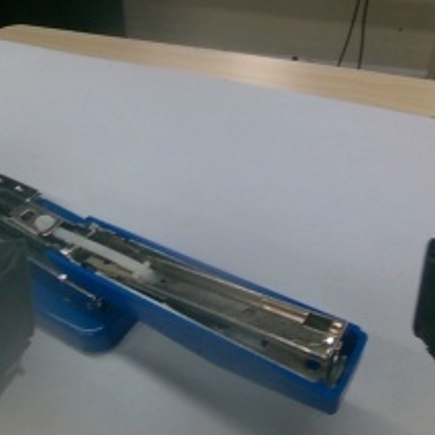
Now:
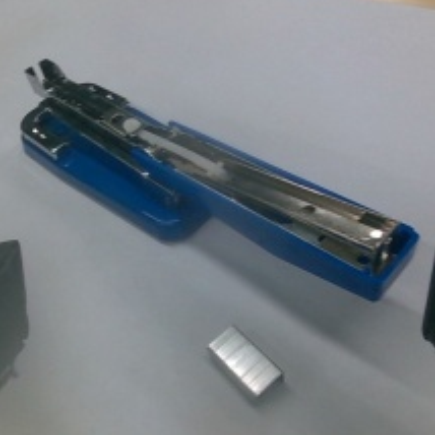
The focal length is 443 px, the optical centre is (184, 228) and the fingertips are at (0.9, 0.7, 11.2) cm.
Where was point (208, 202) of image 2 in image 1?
[135, 307]
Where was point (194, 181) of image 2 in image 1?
[119, 286]
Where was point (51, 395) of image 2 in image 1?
out of view
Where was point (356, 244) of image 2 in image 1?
[305, 352]
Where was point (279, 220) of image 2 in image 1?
[216, 326]
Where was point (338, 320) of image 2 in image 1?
[291, 432]
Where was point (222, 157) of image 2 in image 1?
[148, 256]
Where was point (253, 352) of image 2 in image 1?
out of view
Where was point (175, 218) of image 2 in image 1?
[99, 325]
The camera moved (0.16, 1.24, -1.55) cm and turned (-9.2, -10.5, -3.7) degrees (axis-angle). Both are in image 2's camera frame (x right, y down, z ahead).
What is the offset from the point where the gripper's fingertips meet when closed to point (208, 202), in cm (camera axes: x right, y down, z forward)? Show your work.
Match in image 1: (135, 307)
Lens distortion: small
Without the rotation = (135, 307) rotated by (9.2, 10.5, 3.7) degrees = (214, 234)
Shift in y = 234 - 202 = 32 px
Pixels from centre = 234 - 228 = 6 px
Depth = (focal length * move down - pixels from centre * move ahead) / shift = (443 * 1.24 - 6 * (-1.55)) / 32 = (549.32 - (-9.3)) / 32 = 558.62 / 32 = 17.5 cm
Right of the camera = (x - centre x) * depth / focal length = (208 - 184) * 17.5 / 443 = 0.9 cm
Down from the camera = (y - centre y) * depth / focal length = (202 - 228) * 17.5 / 443 = -1.0 cm
Offset = (right, down, depth) - fingertips = (0.9, -1.0, 17.5) - (0.9, 0.7, 11.2) = (0.0, -1.7, 6.3) cm
Between the fingers? no
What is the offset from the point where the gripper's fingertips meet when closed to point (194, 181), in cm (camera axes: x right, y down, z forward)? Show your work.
Match in image 1: (119, 286)
Lens distortion: small
Without the rotation = (119, 286) rotated by (9.2, 10.5, 3.7) degrees = (200, 213)
Shift in y = 213 - 181 = 32 px
Pixels from centre = 213 - 228 = -15 px
Depth = (focal length * move down - pixels from centre * move ahead) / shift = (443 * 1.24 - (-15) * (-1.55)) / 32 = (549.32 - 23.25) / 32 = 526.07 / 32 = 16.4 cm
Right of the camera = (x - centre x) * depth / focal length = (194 - 184) * 16.4 / 443 = 0.4 cm
Down from the camera = (y - centre y) * depth / focal length = (181 - 228) * 16.4 / 443 = -1.7 cm
Offset = (right, down, depth) - fingertips = (0.4, -1.7, 16.4) - (0.9, 0.7, 11.2) = (-0.5, -2.4, 5.2) cm
Between the fingers? no
